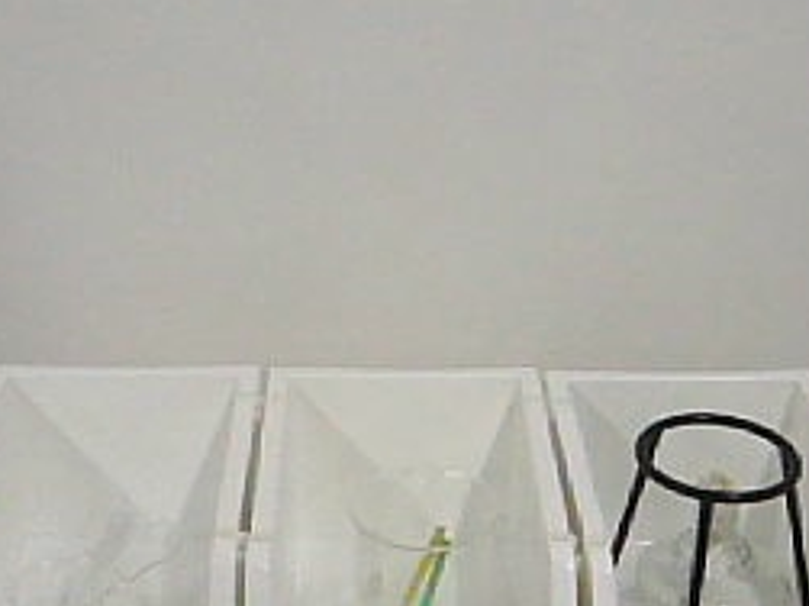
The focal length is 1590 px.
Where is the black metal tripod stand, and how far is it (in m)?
(646, 452), 0.898 m
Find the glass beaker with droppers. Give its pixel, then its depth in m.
(414, 543), 0.921 m
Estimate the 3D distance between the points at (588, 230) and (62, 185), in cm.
30.8
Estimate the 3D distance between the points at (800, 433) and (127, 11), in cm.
43.9
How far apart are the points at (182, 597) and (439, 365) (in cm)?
21.2
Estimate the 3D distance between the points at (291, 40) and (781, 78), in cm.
27.8
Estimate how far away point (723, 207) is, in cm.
92.7
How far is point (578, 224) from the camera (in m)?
0.93
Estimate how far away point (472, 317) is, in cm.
95.7
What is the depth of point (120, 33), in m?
0.88
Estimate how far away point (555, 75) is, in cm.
89.4
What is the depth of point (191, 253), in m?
0.94
